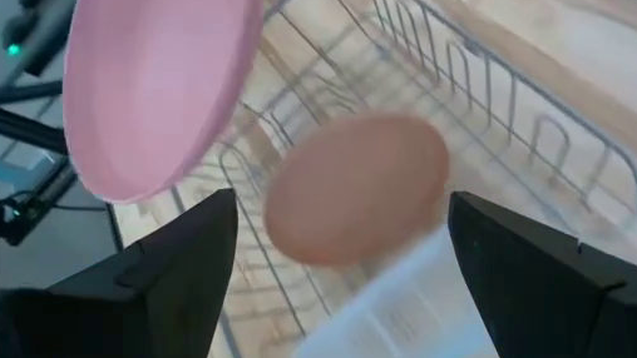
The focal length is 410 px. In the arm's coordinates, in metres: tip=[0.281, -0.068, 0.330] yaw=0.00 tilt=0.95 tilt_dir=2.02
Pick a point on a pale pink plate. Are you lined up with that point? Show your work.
Pale pink plate: pixel (166, 33)
Where the gripper would land if it went straight down: (510, 302)
Offset right in the image ~ -0.151 m
Offset up in the image ~ 0.158 m
Image right, in the arm's axes = (cos(yaw), sin(yaw)) = (cos(0.00), sin(0.00)) = (1.000, 0.000)
Image up, in the arm's axes = (-sin(yaw), cos(yaw)) = (0.000, 1.000)
Move = offset right * image right + offset up * image up = -0.151 * (1.000, 0.000) + 0.158 * (0.000, 1.000) = (-0.151, 0.158) m
Goal = tip + move = (0.281, -0.068) + (-0.151, 0.158) = (0.130, 0.090) m
Distance to move = sqrt((-0.151)**2 + 0.158**2) = 0.219 m
Lined up (within 0.02 m)? 0.219 >= 0.02, so no
